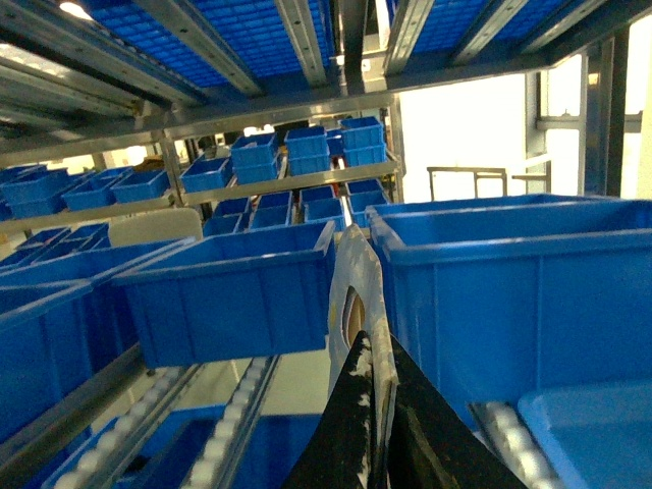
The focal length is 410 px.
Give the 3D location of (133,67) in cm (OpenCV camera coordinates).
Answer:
(-30.8, -28.8, 63.1)

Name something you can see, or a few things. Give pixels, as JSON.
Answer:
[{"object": "bag", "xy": [357, 295]}]

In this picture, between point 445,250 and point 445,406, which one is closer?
point 445,406

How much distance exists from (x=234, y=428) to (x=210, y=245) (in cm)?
53.6

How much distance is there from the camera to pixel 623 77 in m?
0.81

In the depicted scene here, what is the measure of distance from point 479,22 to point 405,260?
20.74 inches

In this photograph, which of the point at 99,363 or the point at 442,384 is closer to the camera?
the point at 442,384

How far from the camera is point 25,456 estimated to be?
48.1 cm

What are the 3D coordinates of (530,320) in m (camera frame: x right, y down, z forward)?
(0.194, 0.066, 0.403)

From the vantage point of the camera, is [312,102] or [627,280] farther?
[312,102]

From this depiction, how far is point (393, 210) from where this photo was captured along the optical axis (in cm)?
83.8

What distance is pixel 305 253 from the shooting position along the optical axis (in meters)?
0.64

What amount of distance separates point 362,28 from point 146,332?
0.63m

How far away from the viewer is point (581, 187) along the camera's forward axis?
3.332 feet

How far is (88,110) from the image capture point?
850 millimetres

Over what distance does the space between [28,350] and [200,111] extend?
58.7 cm

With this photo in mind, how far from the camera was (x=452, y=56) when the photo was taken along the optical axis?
2.733ft

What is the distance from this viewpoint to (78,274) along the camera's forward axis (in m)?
0.99
